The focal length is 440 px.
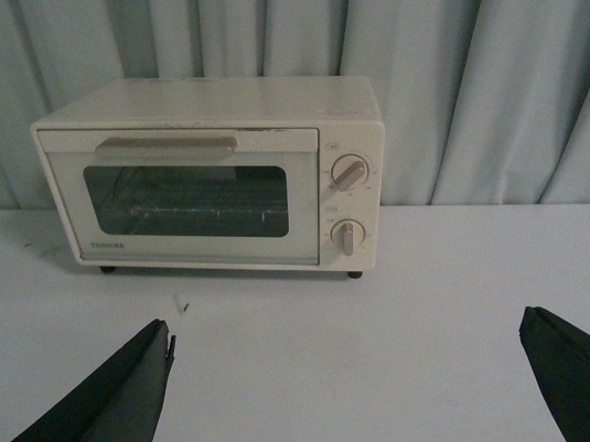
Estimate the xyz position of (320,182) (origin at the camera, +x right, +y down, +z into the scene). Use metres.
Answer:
(0.023, -0.035, 0.405)

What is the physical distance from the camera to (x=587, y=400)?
0.080 m

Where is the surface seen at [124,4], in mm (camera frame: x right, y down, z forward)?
(-196, -248, 500)

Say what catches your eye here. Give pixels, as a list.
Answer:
- oven [208, 171]

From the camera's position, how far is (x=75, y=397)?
0.241 feet

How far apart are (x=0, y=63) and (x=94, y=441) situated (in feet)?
1.966

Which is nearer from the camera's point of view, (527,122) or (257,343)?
(257,343)

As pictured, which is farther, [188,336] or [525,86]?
[525,86]

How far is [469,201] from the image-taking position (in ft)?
2.012

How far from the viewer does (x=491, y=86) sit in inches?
20.44

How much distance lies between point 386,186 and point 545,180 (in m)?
0.215

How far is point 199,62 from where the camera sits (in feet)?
1.731

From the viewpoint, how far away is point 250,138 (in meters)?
0.392

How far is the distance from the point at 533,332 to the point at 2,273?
2.037ft

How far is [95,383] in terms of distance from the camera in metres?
0.077

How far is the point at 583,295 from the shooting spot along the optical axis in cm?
49.2

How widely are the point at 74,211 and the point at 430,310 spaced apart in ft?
1.288

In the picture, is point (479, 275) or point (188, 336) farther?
point (479, 275)
